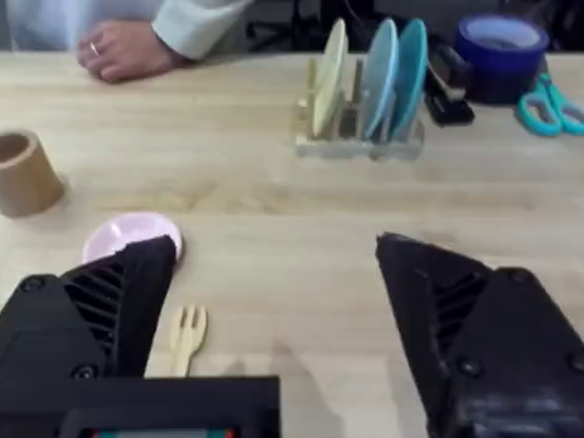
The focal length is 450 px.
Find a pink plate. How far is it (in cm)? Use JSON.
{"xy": [128, 229], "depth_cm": 38.5}
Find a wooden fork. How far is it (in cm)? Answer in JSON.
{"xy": [190, 318], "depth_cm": 33.0}
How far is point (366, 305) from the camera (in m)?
0.337
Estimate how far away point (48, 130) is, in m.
0.502
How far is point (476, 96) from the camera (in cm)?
52.7
